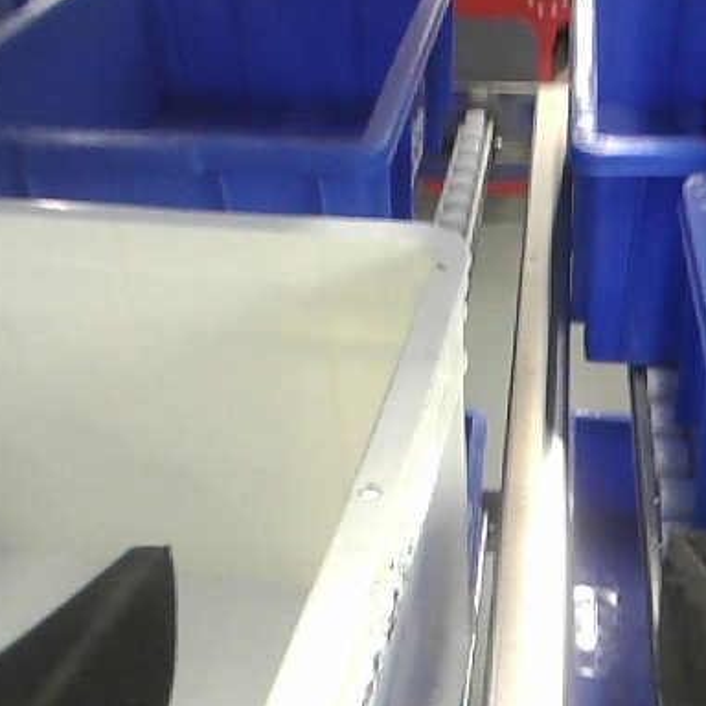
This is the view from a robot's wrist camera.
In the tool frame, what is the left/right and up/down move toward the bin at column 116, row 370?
Left 5.6 inches / down 3.5 inches.
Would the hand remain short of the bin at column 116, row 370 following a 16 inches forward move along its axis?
No.
